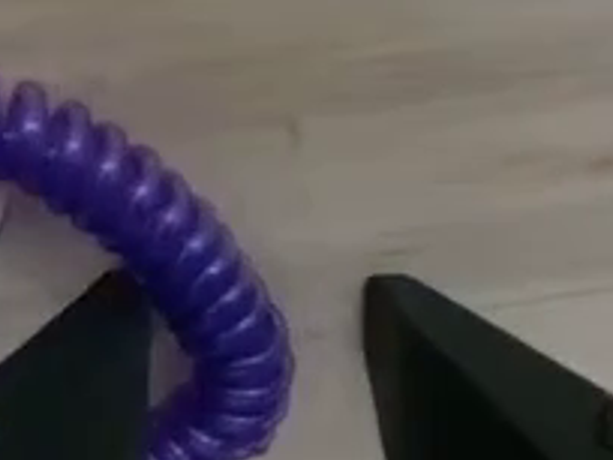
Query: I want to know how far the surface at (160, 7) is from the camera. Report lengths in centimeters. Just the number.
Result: 9.2
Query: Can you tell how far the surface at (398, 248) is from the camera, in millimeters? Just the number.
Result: 106
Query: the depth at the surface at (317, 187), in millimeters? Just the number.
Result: 102
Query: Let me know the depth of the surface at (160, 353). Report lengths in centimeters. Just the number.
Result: 10.1
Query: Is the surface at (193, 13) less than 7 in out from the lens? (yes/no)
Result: yes
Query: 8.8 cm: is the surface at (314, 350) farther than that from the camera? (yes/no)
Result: yes
